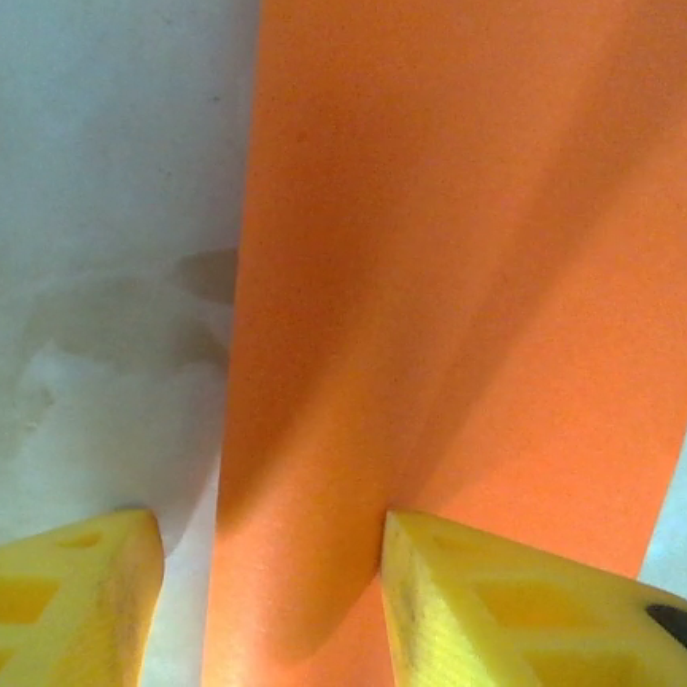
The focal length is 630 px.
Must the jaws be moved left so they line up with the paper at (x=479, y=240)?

No

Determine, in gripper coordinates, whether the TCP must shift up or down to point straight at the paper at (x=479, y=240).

Up

